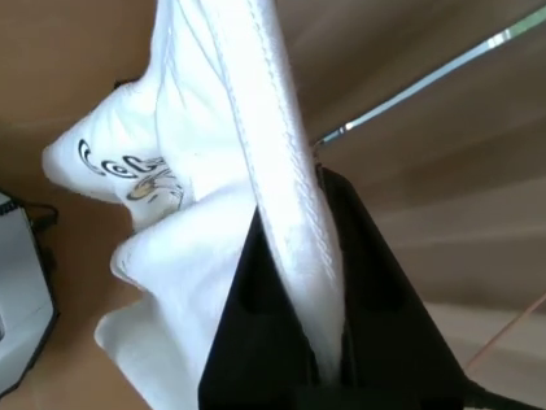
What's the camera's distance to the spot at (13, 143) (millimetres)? 1059 millimeters
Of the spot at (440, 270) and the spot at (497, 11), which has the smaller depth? the spot at (497, 11)
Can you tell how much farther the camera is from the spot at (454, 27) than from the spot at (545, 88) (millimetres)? 113 millimeters
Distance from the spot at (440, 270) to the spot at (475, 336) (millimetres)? 123 millimeters
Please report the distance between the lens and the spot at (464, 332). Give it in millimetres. 728 millimeters
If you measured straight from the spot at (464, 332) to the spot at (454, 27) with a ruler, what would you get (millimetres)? 508 millimeters
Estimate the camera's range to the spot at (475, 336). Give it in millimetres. 713 millimeters
